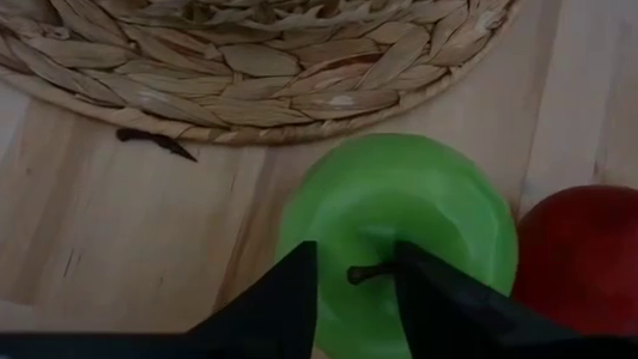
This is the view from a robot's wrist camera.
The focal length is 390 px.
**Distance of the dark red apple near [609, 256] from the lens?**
Depth: 14.4 cm.

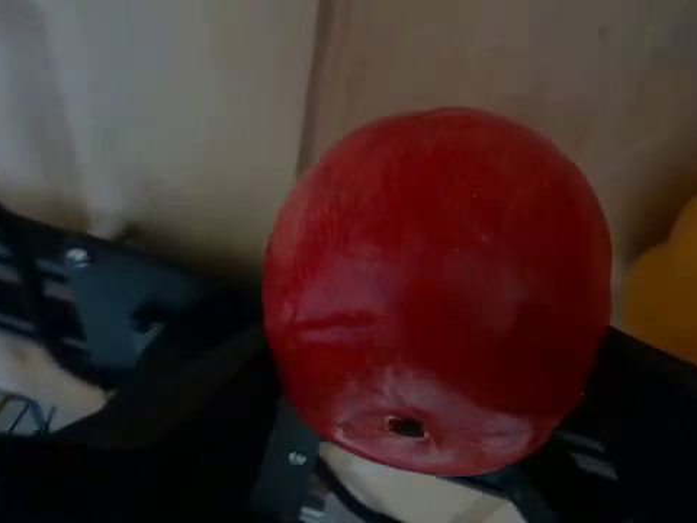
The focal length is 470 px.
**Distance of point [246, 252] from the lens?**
Depth: 20.7 cm.

